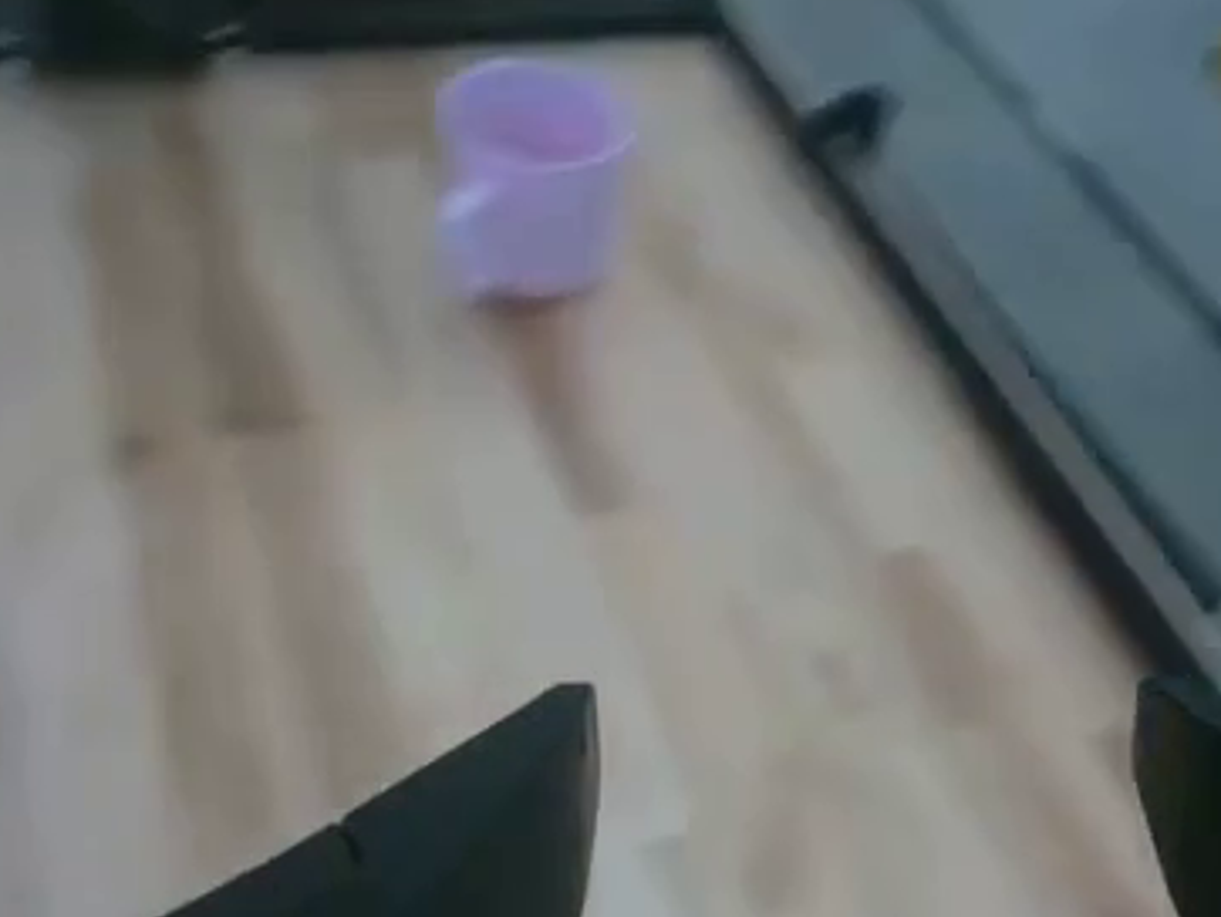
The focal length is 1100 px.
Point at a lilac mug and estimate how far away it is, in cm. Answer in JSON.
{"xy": [544, 237], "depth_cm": 52.6}
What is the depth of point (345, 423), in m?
0.498
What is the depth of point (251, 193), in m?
0.572
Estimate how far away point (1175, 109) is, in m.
2.643
